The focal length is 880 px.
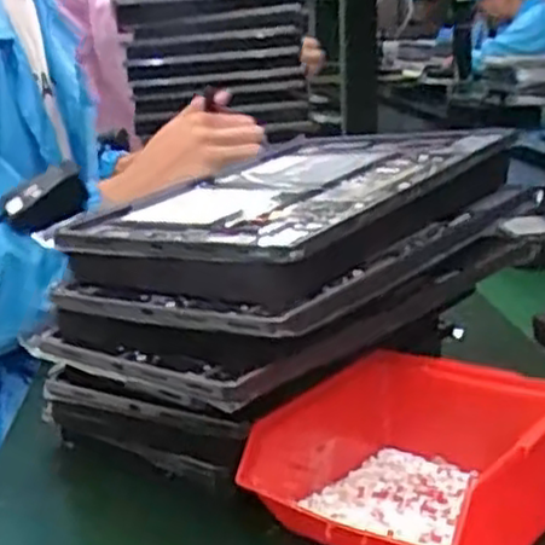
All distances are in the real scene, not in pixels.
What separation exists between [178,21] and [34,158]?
0.52 m

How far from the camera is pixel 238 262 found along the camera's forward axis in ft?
1.35

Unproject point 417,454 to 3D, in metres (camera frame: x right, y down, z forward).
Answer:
(0.083, 0.104, 0.503)

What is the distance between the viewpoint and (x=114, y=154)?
1.03m

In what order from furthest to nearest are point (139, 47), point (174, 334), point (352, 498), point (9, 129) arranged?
1. point (139, 47)
2. point (9, 129)
3. point (352, 498)
4. point (174, 334)

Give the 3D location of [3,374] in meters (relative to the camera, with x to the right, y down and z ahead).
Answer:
(-0.252, 0.095, 0.810)

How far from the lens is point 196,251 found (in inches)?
16.70

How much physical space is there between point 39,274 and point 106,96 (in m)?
0.76

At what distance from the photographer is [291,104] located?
1.24 meters

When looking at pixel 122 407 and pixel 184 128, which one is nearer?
pixel 122 407

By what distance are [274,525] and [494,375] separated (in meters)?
0.14

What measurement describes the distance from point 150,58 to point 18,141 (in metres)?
0.47

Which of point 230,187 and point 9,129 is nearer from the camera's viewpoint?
point 230,187

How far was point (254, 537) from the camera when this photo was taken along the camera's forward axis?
46.2cm

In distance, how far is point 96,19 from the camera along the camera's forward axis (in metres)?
1.36

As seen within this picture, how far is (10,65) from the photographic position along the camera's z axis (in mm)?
816

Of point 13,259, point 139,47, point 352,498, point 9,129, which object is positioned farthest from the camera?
point 139,47

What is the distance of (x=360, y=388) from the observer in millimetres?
511

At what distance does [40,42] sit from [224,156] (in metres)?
0.26

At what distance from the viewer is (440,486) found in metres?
0.48

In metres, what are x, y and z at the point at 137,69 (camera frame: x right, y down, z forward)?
(-0.193, -0.288, 1.259)

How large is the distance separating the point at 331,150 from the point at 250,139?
13.5cm

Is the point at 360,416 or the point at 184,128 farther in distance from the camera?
the point at 184,128
